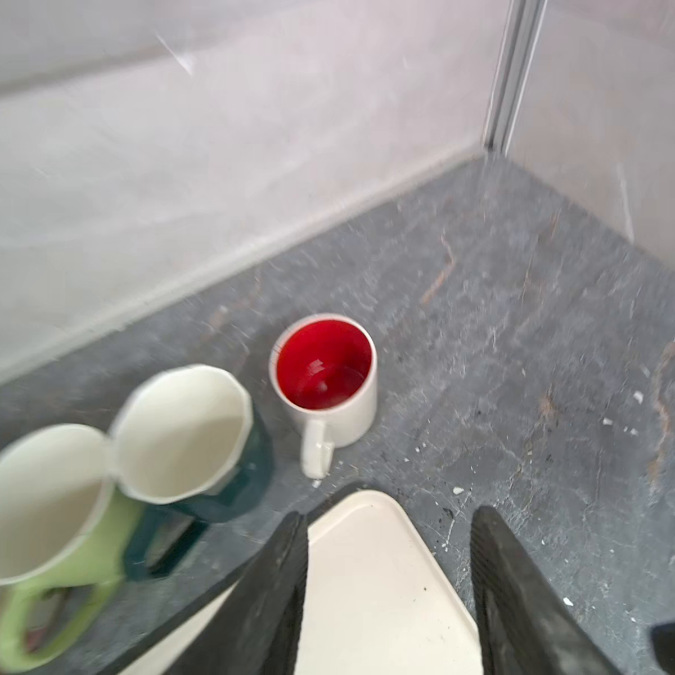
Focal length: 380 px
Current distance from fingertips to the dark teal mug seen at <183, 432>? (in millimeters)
222
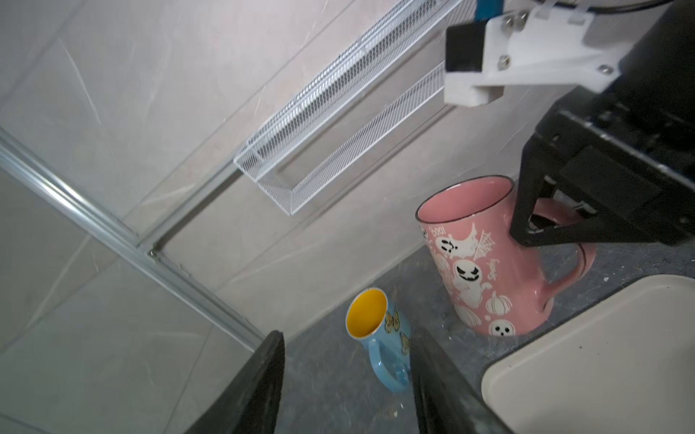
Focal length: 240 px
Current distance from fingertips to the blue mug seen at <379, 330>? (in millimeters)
300
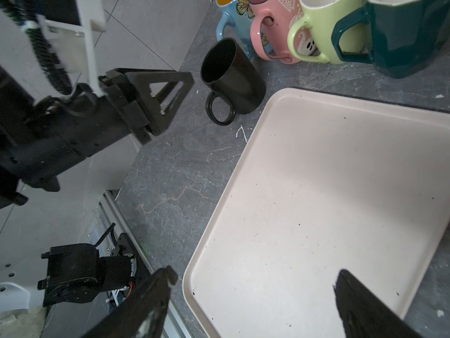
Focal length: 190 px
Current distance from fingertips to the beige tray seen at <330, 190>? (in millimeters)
195
